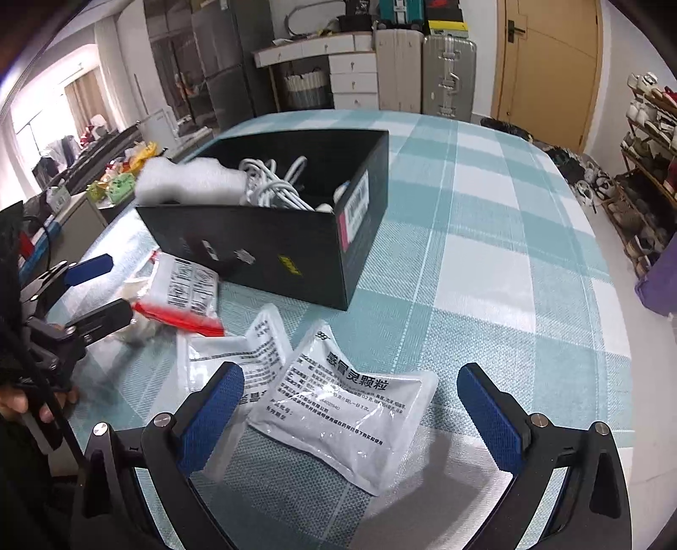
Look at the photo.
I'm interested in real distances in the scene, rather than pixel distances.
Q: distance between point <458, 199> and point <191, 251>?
About 9.6 in.
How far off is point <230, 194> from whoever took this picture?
About 6.8 in.
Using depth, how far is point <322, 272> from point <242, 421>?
About 3.8 in.
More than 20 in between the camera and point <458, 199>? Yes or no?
No.
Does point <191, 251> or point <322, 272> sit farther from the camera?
Point <191, 251>.
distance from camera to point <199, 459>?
About 2.4 in.
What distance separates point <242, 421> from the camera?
About 4.9 in.
